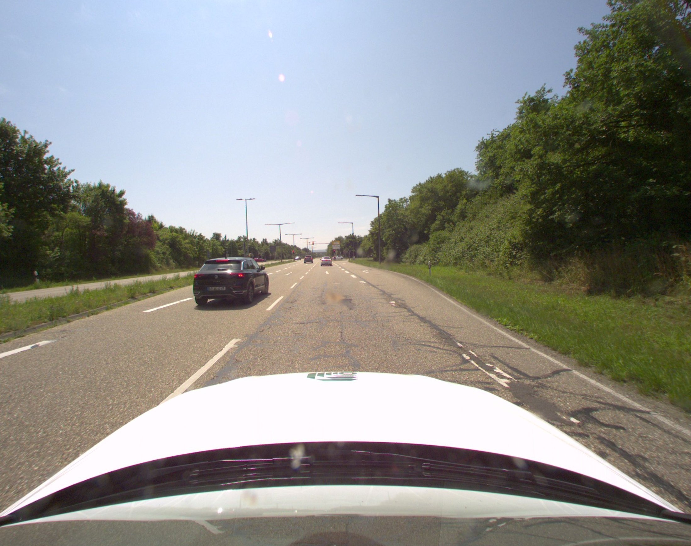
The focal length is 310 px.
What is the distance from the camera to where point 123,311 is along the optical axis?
8660mm

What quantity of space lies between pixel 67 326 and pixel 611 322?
11570 mm

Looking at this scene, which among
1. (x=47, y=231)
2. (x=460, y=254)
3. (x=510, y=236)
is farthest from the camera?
(x=47, y=231)

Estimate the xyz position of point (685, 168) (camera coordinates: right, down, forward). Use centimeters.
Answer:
(1137, -351, 1081)

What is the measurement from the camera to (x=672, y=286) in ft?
28.7

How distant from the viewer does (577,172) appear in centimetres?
1323

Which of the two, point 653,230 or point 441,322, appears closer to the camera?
point 441,322

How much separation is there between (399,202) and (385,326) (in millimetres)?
46544

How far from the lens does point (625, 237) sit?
11.5 meters

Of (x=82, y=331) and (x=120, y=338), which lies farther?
(x=82, y=331)

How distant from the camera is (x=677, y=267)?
858 cm

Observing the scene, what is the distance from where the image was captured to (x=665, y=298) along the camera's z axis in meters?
8.62

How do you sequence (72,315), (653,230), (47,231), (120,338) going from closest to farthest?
(120,338) < (72,315) < (653,230) < (47,231)

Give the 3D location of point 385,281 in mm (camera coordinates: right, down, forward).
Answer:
(2084, 450, 16763)

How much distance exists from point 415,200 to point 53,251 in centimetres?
4287

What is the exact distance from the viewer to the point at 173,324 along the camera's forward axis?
684 cm

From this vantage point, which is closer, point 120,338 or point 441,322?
point 120,338

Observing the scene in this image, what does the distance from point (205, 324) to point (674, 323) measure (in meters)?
9.44

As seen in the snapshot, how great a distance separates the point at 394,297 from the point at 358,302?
1583 mm

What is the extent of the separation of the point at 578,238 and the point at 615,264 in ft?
11.4

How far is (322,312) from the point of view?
824cm

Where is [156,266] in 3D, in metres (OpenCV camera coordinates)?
(-26.96, -0.97, 41.64)

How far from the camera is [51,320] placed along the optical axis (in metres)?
7.11
